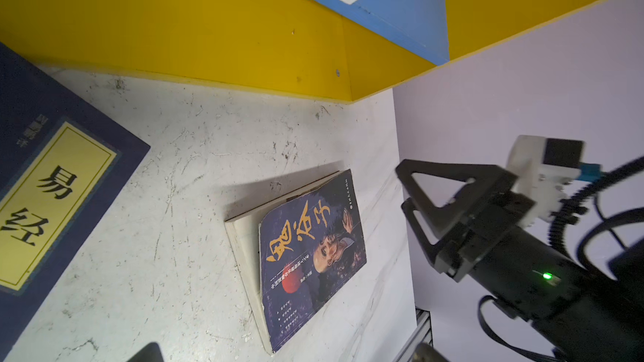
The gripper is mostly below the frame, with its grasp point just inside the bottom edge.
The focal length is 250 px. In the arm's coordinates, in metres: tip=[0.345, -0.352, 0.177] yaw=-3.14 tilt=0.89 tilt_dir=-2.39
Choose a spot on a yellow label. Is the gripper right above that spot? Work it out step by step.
Yellow label: pixel (1, 254)
Spot straight below the gripper: (160, 296)
Gap right in the picture ≈ -0.090 m
Gap up in the picture ≈ 0.035 m
Picture right, in the arm's axes = (cos(yaw), sin(yaw)) = (cos(-3.14), sin(-3.14)) = (-1.000, -0.002)
Picture up, in the arm's axes = (-sin(yaw), cos(yaw)) = (0.002, -1.000)
Move = gap right × picture right + gap up × picture up = -0.090 × (-1.000, -0.002) + 0.035 × (0.002, -1.000) = (0.090, -0.035) m
Goal = tip + move = (0.345, -0.352) + (0.090, -0.035) = (0.435, -0.387) m
Distance to move = √(0.090² + (-0.035)²) = 0.097 m
Lined up (within 0.02 m)? 0.097 ≥ 0.02, so no
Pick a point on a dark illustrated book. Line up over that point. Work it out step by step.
Dark illustrated book: pixel (297, 242)
Spot straight below the gripper: (160, 296)
Gap right in the picture ≈ 0.144 m
Gap up in the picture ≈ 0.042 m
Picture right, in the arm's axes = (cos(yaw), sin(yaw)) = (cos(-3.14), sin(-3.14)) = (-1.000, -0.002)
Picture up, in the arm's axes = (-sin(yaw), cos(yaw)) = (0.002, -1.000)
Move = gap right × picture right + gap up × picture up = 0.144 × (-1.000, -0.002) + 0.042 × (0.002, -1.000) = (-0.144, -0.042) m
Goal = tip + move = (0.345, -0.352) + (-0.144, -0.042) = (0.201, -0.394) m
Distance to move = √((-0.144)² + (-0.042)²) = 0.150 m
Lined up to begin with (within 0.02 m)? 0.150 ≥ 0.02, so no
